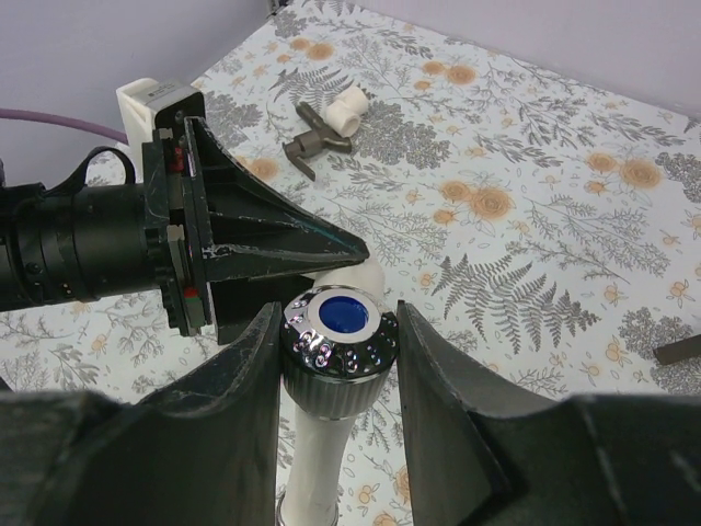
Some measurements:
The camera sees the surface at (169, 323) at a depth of 21.1 cm.
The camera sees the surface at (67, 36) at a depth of 54.2 cm.
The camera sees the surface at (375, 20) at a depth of 67.0 cm.
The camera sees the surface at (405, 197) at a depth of 49.7 cm.
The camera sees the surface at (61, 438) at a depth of 3.3 cm.
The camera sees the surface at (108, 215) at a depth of 19.9 cm.
